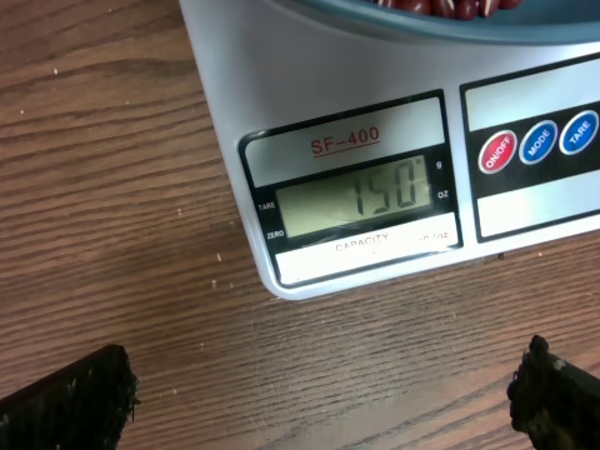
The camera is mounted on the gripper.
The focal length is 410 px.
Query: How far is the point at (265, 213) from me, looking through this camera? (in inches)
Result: Its depth is about 5.5 inches.
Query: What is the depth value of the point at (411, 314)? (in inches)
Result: It's 6.5 inches away.
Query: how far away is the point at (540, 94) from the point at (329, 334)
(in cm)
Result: Around 11.8 centimeters.
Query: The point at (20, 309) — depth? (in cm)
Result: I'd say 17.0 centimeters.
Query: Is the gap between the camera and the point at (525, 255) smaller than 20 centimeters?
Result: yep
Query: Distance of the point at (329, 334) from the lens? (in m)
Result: Somewhere near 0.168 meters.
